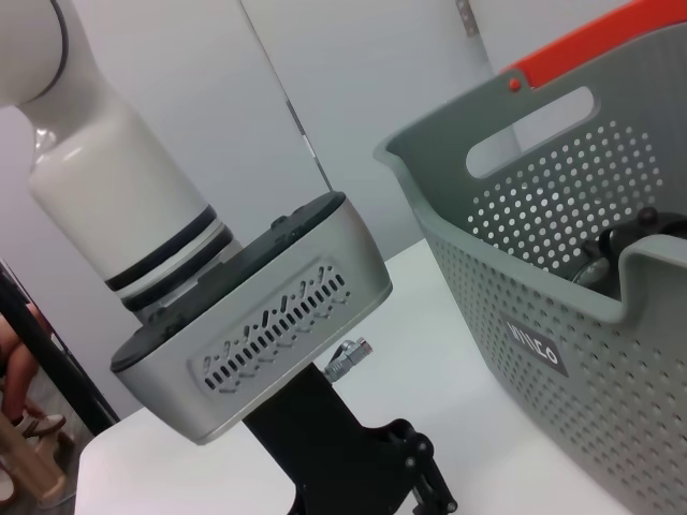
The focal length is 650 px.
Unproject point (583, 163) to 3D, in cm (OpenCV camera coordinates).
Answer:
(17.9, -7.5, 50.3)

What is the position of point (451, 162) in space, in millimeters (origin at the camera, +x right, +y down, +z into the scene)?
(73, -71, 468)

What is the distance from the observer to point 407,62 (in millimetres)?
769

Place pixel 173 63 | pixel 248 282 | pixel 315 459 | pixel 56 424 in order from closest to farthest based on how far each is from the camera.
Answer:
pixel 248 282 → pixel 315 459 → pixel 173 63 → pixel 56 424

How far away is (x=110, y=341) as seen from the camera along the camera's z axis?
0.80m

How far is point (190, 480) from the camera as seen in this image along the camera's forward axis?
0.54m

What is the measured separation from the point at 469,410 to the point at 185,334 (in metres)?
0.26

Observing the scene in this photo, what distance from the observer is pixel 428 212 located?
1.247 ft

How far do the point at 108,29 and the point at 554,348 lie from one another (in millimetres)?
595

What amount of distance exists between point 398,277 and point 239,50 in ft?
1.01

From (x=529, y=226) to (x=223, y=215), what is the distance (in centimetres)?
40.4

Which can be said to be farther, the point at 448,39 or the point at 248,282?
the point at 448,39

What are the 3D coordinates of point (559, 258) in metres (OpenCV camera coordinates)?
(0.166, -0.003, 0.516)

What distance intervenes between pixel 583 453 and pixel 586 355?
0.10 metres

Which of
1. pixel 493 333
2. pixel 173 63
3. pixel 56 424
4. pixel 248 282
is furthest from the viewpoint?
pixel 56 424

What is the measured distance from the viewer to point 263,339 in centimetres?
26.5

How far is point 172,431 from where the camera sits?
2.045 feet

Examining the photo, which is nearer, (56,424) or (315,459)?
(315,459)

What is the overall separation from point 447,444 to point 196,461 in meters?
0.23

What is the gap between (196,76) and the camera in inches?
28.58

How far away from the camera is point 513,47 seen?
70.4cm

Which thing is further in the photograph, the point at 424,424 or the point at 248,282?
the point at 424,424

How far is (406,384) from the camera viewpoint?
519 mm
